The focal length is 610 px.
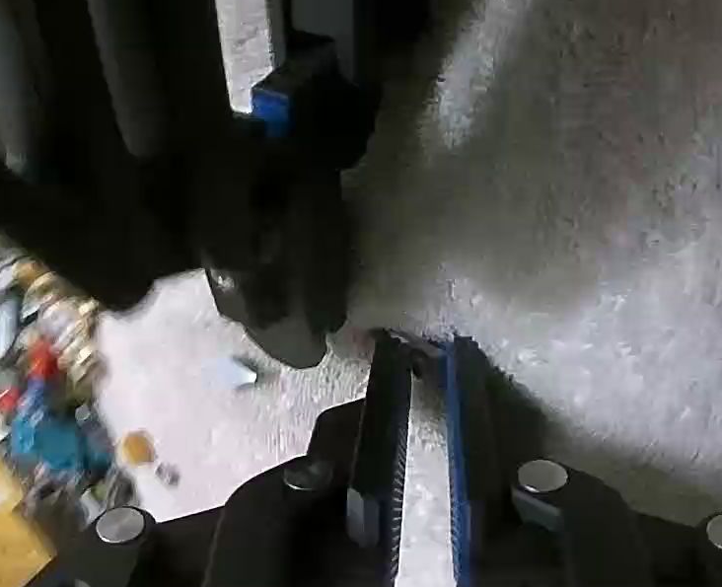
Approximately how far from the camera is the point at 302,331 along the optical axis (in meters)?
0.118

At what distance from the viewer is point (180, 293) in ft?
0.554

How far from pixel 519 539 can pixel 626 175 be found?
57 millimetres

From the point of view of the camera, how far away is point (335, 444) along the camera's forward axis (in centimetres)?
9.5

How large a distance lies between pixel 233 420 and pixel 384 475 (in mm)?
85

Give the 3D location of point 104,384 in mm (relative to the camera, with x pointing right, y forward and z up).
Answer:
(-95, 210, -36)

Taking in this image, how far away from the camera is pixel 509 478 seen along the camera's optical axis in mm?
83

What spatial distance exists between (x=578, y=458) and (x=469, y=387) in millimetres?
24

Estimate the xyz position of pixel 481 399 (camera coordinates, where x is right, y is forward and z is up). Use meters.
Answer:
(0.020, 0.100, -0.018)

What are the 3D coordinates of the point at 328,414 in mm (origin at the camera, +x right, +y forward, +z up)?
(-6, 103, -21)

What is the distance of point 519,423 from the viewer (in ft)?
0.356

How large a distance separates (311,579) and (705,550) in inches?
1.97

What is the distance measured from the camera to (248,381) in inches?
6.03

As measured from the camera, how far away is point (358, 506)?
81mm

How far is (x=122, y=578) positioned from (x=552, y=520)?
56 millimetres

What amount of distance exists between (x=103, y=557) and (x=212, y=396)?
9.6 cm

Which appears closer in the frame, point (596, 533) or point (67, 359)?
point (596, 533)

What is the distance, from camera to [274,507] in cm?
7.9

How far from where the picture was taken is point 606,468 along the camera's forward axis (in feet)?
0.323
